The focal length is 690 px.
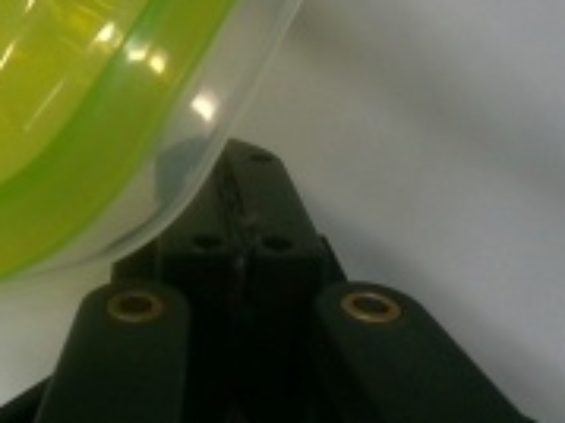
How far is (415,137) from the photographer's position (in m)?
0.131

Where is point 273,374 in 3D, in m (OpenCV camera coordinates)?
(-0.001, 0.018, 0.081)

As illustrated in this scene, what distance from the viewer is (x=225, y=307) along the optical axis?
0.259ft

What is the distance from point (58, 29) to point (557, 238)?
0.093 m

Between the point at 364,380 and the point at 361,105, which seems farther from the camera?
the point at 361,105

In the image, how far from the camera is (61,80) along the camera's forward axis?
11.2 centimetres

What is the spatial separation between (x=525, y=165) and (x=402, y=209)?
23 mm

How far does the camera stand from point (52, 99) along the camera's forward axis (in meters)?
0.110

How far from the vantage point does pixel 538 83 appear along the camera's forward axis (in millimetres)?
137

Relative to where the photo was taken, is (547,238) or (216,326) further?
(547,238)

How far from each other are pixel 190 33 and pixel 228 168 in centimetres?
3.2

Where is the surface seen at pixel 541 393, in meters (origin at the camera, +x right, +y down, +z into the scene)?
(0.039, 0.028, 0.117)

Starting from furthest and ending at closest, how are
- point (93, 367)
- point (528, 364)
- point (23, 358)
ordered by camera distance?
point (528, 364)
point (23, 358)
point (93, 367)

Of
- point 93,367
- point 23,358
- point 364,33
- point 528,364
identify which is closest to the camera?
point 93,367

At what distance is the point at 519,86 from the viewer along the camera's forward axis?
13.7cm

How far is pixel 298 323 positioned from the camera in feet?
0.260

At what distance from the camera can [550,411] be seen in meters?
0.116

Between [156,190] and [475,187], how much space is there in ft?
0.197

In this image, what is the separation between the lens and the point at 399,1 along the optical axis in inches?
5.58

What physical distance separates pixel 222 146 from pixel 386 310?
0.116 feet

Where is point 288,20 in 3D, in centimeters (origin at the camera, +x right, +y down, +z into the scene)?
(0.1, -3.5, 12.8)

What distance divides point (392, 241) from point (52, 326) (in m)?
0.060

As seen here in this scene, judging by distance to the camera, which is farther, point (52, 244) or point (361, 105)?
point (361, 105)
